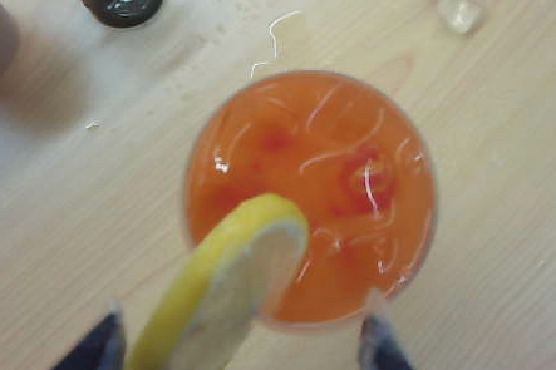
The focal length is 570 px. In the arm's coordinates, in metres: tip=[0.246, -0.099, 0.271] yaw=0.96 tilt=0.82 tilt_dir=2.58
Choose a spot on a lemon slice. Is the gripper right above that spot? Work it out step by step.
Lemon slice: pixel (239, 271)
Going straight down, the gripper lands at: (264, 324)
Error right in the image ≈ -0.004 m
Error up in the image ≈ 0.011 m
Image right, in the arm's axes = (cos(yaw), sin(yaw)) = (cos(0.96), sin(0.96)) = (0.574, 0.819)
Image up, in the arm's axes = (-sin(yaw), cos(yaw)) = (-0.819, 0.574)
Move = error right × image right + error up × image up = -0.004 × (0.574, 0.819) + 0.011 × (-0.819, 0.574) = (-0.011, 0.003) m
New position = tip + move = (0.246, -0.099) + (-0.011, 0.003) = (0.235, -0.096) m
Distance to move = √((-0.011)² + 0.003²) = 0.011 m
Lined up (within 0.02 m)? 0.011 < 0.02, so yes
